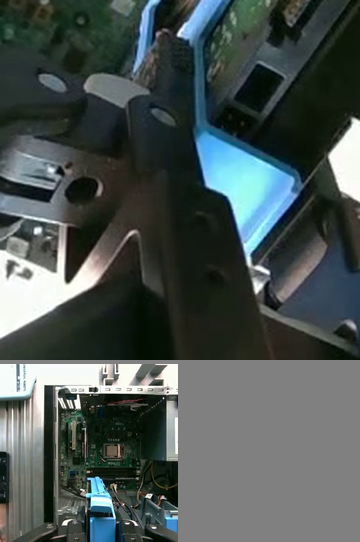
Depth reading at the spot at <296, 151>?
=> Approximately 132 millimetres
How far would I have to move to get from the spot at <296, 151> to the spot at <58, 174> in a straight line?
=> Approximately 50 millimetres
Please report the distance between the lens and the spot at <33, 130>.
=> Approximately 101 millimetres
Of the two, the spot at <165, 75> and the spot at <58, 174>, which one is farther back?
=> The spot at <165, 75>
Find the distance between the spot at <141, 105> and the camera.
=> Approximately 115 millimetres
What's the depth to the spot at <113, 43>?
=> Approximately 454 millimetres
Taking depth into account, what's the distance between the spot at <113, 43> and the spot at <165, 75>?
=> Approximately 332 millimetres
Give me the depth of the spot at <343, 33>.
=> Approximately 120 millimetres
